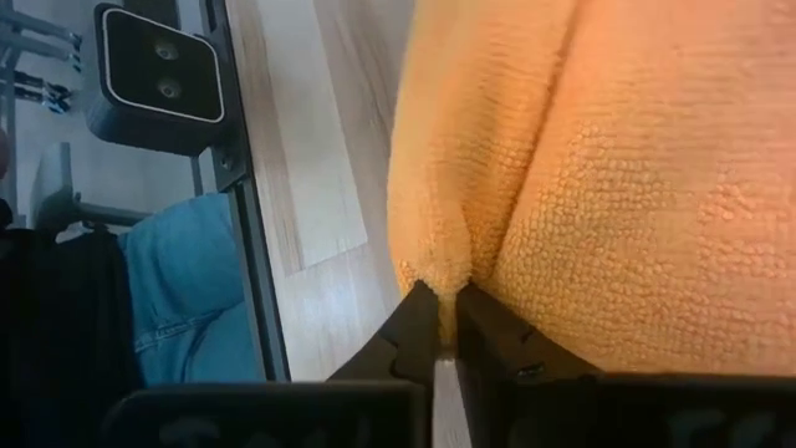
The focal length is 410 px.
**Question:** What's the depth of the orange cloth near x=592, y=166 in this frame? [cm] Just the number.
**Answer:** 8.8

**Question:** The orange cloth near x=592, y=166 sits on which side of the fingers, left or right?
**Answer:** right

